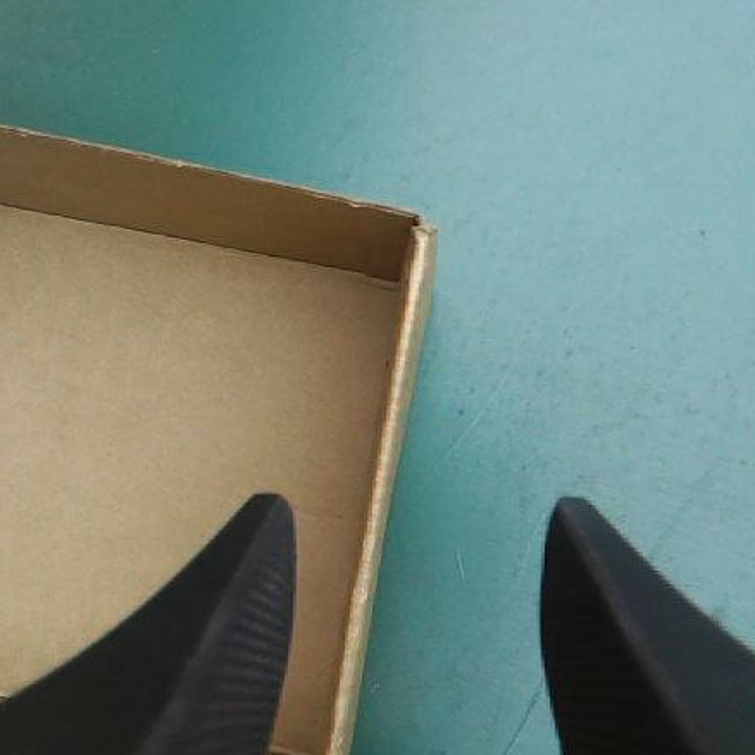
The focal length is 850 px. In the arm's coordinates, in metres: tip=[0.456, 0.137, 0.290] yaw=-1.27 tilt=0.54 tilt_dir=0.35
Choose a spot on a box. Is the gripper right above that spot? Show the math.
Box: at (85, 355)
Where the gripper would land: (424, 514)
Gap right in the image ~ -0.132 m
Gap up in the image ~ 0.058 m
Image right, in the arm's axes = (cos(yaw), sin(yaw)) = (cos(-1.27), sin(-1.27)) = (0.296, -0.955)
Image up, in the arm's axes = (-sin(yaw), cos(yaw)) = (0.955, 0.296)
Move = gap right * image right + gap up * image up = -0.132 * (0.296, -0.955) + 0.058 * (0.955, 0.296) = (0.016, 0.143) m
Goal = tip + move = (0.456, 0.137) + (0.016, 0.143) = (0.472, 0.280) m
Distance to move = sqrt(0.016**2 + 0.143**2) = 0.144 m
Lined up (within 0.02 m)? 0.144 >= 0.02, so no
